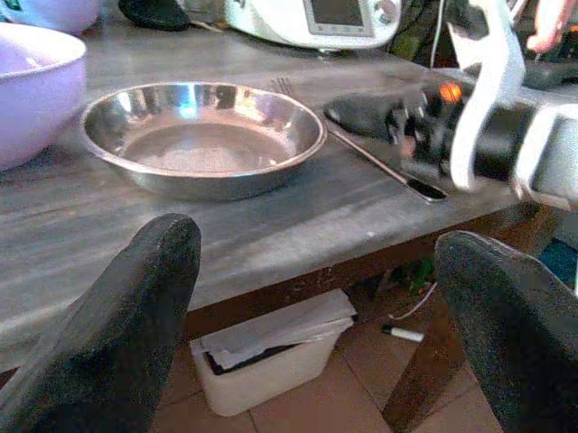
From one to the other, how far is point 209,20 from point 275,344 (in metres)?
0.62

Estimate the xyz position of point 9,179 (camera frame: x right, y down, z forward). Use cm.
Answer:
(-16.8, -2.1, 21.4)

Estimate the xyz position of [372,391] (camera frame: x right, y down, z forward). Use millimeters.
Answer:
(195, 433, 890)

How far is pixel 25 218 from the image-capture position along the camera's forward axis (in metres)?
0.19

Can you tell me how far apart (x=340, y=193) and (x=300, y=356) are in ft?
2.07

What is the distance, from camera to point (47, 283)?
0.16m

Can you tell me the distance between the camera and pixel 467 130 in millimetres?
209

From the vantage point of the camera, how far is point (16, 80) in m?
0.17

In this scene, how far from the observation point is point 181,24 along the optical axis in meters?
0.61

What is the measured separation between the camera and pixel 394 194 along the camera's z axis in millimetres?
248

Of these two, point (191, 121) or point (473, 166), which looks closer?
point (473, 166)

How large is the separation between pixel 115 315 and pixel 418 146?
0.741ft

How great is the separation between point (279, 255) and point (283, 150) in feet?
0.36

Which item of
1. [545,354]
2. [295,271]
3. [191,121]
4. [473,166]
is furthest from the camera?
[191,121]

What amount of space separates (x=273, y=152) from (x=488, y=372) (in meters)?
0.22

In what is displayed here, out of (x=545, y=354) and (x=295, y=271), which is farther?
(x=295, y=271)

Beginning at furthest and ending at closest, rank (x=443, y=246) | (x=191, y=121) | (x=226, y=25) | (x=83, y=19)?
1. (x=226, y=25)
2. (x=83, y=19)
3. (x=191, y=121)
4. (x=443, y=246)

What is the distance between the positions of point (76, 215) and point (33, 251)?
30mm

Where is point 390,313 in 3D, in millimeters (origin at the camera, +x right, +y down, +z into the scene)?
(294, 295, 1096)

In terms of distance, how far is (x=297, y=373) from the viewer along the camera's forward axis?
837mm

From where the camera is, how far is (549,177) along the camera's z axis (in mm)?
193

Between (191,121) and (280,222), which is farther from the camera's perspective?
(191,121)

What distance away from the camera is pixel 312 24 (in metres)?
0.54
